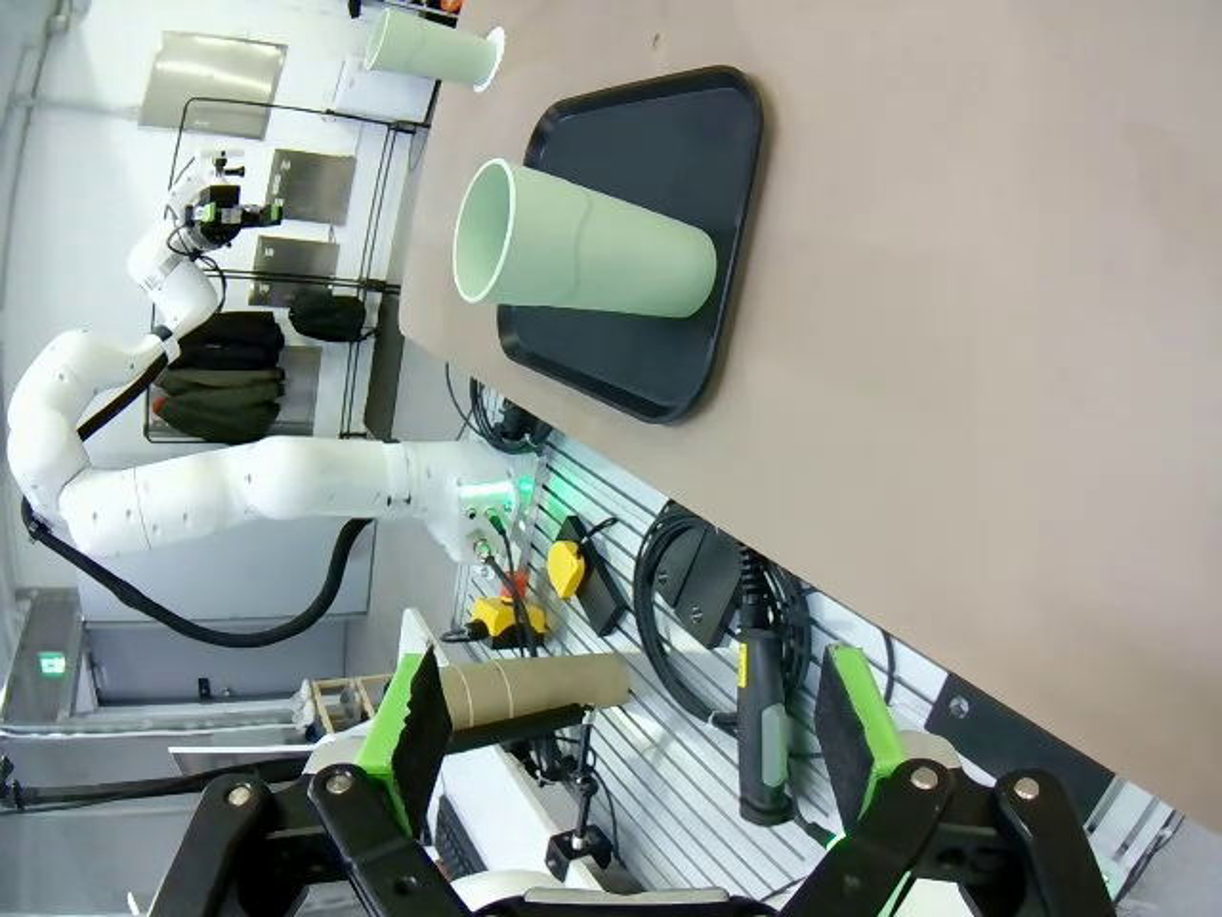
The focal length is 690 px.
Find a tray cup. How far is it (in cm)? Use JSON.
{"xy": [583, 241], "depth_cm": 38.4}
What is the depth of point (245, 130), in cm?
333.4
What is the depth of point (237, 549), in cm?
394.4
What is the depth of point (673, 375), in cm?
49.5
